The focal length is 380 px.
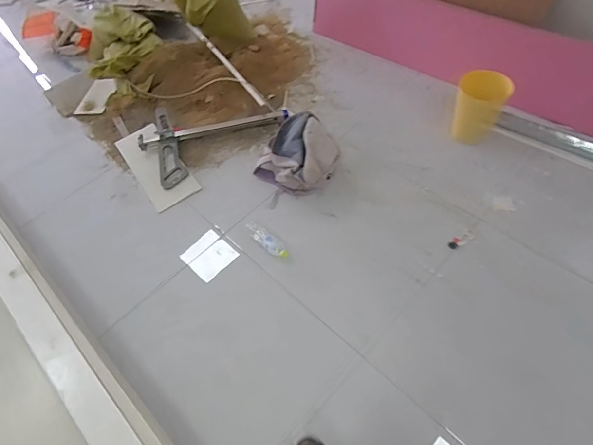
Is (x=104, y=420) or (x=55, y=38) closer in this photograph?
(x=104, y=420)

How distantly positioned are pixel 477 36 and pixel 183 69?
1.470m

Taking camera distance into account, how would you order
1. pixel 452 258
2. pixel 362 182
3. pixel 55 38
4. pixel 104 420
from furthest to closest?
pixel 55 38 → pixel 362 182 → pixel 452 258 → pixel 104 420

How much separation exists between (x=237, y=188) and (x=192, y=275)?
447 mm

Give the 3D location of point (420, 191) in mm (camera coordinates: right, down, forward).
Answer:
(530, -132, 1638)

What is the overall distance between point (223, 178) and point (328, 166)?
0.492m

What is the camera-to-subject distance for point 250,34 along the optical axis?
6.738 ft

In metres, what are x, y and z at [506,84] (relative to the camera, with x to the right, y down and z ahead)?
(0.811, -0.533, 1.479)

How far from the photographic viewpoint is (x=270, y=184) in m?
1.686

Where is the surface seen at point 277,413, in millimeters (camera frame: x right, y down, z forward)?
(-64, 637, 1281)

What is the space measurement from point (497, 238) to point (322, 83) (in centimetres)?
118.1

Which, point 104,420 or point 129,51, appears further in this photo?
point 129,51

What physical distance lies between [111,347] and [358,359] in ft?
2.784

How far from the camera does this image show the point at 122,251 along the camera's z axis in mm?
1557

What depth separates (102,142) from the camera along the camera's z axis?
1814 mm

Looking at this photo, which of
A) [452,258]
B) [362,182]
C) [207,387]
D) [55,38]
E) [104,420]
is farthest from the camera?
[55,38]

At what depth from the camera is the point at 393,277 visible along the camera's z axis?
4.859 feet

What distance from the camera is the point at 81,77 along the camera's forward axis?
2033 millimetres

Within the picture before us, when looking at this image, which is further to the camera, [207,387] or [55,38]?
[55,38]

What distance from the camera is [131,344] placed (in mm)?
1335

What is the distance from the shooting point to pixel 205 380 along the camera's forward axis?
132.6cm

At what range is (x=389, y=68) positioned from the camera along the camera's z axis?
1840 millimetres

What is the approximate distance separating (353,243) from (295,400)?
0.641 m
